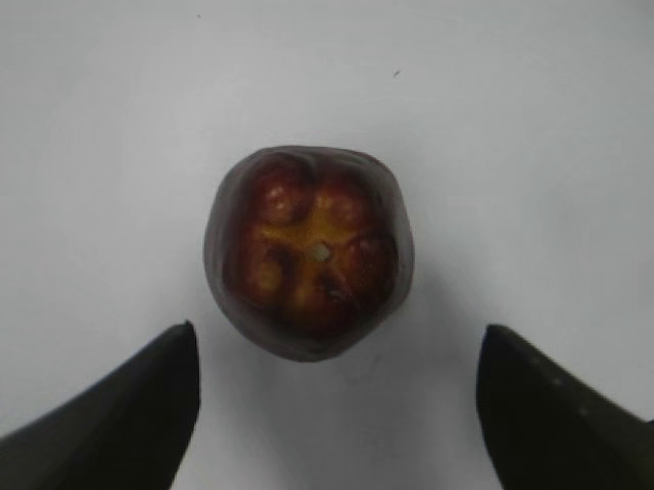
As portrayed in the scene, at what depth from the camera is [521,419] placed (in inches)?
3.90

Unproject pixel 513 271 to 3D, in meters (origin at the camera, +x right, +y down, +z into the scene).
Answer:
(0.071, 0.016, 0.191)

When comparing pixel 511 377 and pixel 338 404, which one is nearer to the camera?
pixel 511 377

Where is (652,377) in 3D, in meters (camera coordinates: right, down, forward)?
(0.124, 0.057, 0.193)

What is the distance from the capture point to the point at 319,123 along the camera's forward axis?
0.601 ft

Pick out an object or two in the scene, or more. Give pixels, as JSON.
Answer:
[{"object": "apple", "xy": [309, 252]}]

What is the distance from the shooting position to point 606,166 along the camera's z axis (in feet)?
0.628

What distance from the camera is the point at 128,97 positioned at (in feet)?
0.586

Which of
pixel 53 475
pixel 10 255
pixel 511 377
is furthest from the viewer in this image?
pixel 10 255

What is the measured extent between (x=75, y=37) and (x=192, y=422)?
139mm

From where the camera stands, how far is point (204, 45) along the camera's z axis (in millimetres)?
179

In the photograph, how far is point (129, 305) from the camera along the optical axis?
7.08 inches

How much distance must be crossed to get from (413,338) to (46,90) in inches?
6.18

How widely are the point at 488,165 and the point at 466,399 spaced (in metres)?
0.088

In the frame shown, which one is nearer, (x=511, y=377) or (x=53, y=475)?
(x=53, y=475)

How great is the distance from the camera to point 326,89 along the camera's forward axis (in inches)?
7.22

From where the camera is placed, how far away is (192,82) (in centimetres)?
18.1

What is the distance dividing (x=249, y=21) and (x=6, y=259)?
0.119 m
